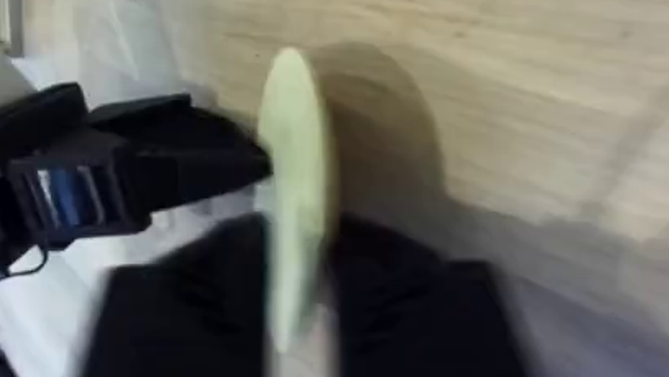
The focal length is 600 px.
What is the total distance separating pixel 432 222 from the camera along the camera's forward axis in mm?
218

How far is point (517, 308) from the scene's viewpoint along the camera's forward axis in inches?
7.85

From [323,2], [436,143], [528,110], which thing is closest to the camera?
[528,110]

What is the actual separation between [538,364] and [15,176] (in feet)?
0.683

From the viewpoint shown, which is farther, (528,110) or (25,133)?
(25,133)

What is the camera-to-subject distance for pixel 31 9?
466 millimetres

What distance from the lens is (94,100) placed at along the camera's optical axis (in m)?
0.407

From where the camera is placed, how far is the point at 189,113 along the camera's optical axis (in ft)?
0.968

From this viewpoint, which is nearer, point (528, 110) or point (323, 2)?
point (528, 110)

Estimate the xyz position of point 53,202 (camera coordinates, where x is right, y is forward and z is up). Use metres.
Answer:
(-0.115, 0.238, -0.006)

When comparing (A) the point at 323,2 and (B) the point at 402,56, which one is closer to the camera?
(B) the point at 402,56

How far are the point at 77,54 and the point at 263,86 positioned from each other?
209 mm

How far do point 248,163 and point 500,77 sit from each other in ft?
0.369

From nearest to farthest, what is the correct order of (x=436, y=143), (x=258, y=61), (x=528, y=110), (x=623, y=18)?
(x=623, y=18) < (x=528, y=110) < (x=436, y=143) < (x=258, y=61)

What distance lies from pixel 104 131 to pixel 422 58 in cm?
15.5

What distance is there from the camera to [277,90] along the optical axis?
235mm

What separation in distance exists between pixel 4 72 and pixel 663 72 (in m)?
0.275

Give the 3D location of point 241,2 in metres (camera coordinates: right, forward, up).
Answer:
(-0.043, 0.276, 0.087)

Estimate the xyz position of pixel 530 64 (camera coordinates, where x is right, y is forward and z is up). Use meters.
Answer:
(0.058, 0.184, 0.037)

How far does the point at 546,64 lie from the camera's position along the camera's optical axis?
18.1cm

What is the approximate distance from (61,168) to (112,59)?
16.8 centimetres

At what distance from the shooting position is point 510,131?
0.192 metres

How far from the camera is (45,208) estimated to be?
0.240m
